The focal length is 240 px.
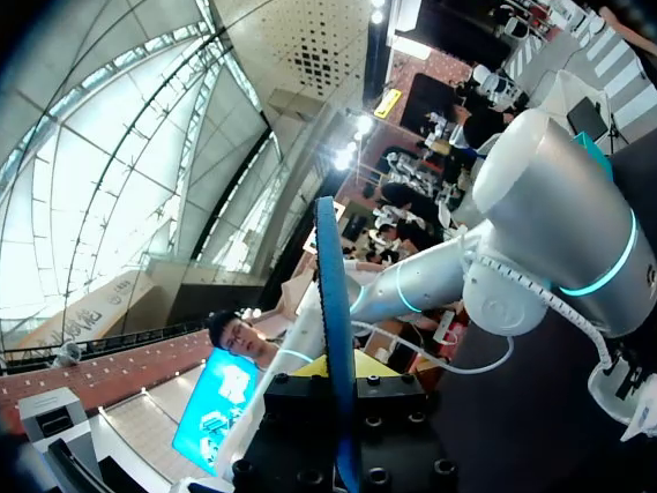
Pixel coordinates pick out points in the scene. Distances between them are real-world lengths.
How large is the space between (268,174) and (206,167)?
1960 millimetres

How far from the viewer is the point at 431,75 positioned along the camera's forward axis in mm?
4691

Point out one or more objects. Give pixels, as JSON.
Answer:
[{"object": "insole", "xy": [329, 278]}]

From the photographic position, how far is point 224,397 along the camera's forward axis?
124.5 cm

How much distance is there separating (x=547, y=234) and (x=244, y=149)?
619.2 cm

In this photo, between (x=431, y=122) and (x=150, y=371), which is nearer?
(x=150, y=371)

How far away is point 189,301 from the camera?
5078 millimetres

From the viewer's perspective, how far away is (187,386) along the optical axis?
2576 millimetres

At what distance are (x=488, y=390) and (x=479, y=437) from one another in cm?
14.1

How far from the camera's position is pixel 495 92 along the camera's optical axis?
2.65 meters

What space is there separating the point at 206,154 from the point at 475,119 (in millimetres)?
4810

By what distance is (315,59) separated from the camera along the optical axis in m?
4.48

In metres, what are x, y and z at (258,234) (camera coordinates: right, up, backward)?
(-2.017, 0.344, -6.767)

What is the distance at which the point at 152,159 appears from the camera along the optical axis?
327.8 centimetres

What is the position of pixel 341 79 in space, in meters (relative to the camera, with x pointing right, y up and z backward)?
(0.231, 4.163, -4.991)

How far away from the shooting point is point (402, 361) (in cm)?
218.0

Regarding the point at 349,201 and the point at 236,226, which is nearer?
the point at 236,226

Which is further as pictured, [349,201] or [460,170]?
[349,201]
